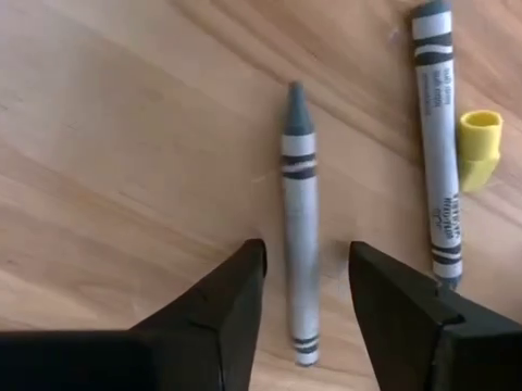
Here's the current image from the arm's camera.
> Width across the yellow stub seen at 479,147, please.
The yellow stub seen at 479,147 has a width of 0.4 inches.
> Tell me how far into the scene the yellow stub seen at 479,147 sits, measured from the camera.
The estimated depth of the yellow stub seen at 479,147 from the camera is 3.4 inches.
